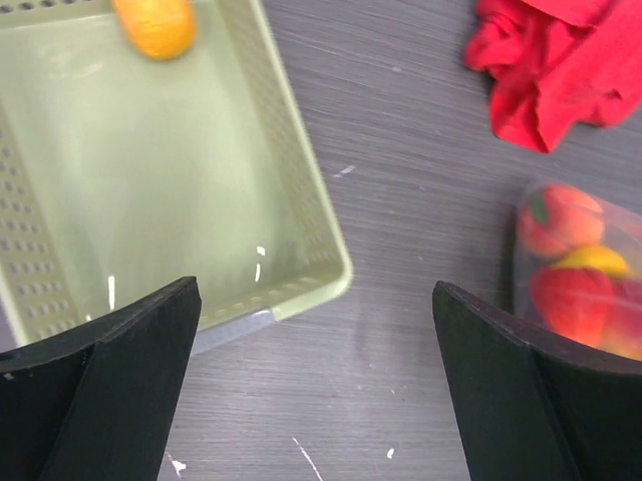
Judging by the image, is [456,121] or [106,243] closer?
[106,243]

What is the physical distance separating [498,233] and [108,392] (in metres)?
0.409

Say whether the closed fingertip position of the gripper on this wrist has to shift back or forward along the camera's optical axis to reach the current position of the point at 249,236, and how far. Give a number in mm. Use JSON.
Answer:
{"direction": "forward", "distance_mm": 195}

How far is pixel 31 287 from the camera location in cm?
25.3

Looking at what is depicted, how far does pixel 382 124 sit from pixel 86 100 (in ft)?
0.861

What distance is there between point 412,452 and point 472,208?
250mm

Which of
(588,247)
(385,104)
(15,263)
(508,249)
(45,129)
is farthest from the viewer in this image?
(508,249)

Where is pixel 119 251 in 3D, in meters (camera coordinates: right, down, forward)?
(-0.163, 0.007, 0.317)

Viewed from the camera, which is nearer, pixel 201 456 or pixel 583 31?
pixel 201 456

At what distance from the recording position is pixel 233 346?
0.338 metres

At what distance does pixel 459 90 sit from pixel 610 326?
0.872 ft

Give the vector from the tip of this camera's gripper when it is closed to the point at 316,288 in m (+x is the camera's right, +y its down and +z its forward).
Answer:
(-0.001, 0.016, 0.129)

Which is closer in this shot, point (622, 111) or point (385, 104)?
point (385, 104)

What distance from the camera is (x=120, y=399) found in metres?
0.090

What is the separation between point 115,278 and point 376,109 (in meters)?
0.283

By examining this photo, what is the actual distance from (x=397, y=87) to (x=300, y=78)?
101 millimetres

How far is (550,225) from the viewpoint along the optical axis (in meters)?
0.358

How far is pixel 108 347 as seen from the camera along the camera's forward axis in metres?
0.085

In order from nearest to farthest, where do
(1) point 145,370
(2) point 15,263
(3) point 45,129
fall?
(1) point 145,370 → (2) point 15,263 → (3) point 45,129

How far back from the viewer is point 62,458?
73 millimetres

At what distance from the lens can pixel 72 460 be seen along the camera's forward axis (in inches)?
2.96

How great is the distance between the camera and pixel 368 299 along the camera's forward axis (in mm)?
374

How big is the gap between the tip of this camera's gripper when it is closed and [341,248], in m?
0.132

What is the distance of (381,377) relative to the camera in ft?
1.219

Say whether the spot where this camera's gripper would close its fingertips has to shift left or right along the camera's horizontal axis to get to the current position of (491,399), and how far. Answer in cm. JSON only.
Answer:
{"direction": "right", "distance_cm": 4.5}

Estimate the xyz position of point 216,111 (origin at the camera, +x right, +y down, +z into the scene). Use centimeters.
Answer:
(-9.3, -11.5, 34.5)

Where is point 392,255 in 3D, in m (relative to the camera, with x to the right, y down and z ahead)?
(0.069, 0.013, 0.383)
